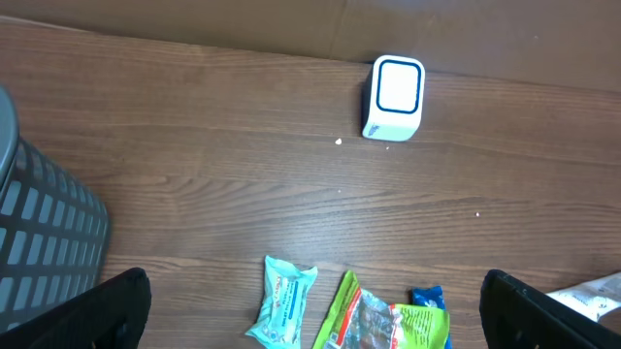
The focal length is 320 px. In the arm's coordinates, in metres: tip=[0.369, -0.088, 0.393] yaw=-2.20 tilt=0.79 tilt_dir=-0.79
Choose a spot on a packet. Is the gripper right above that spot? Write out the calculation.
Packet: at (277, 329)
Going straight down, the gripper lands at: (265, 280)
Error right in the image ≈ 0.018 m
Error up in the image ≈ -0.062 m
Image right, in the arm's axes = (cos(yaw), sin(yaw)) = (cos(-2.20), sin(-2.20)) = (-0.589, -0.808)
Image up, in the arm's axes = (-sin(yaw), cos(yaw)) = (0.808, -0.589)
Move = error right · image right + error up · image up = 0.018 · (-0.589, -0.808) + (-0.062) · (0.808, -0.589) = (-0.061, 0.022) m
New position = tip + move = (0.369, -0.088) + (-0.061, 0.022) = (0.308, -0.066) m
Distance to move = √((-0.061)² + 0.022²) = 0.065 m
Lined up (within 0.02 m)? 0.065 ≥ 0.02, so no
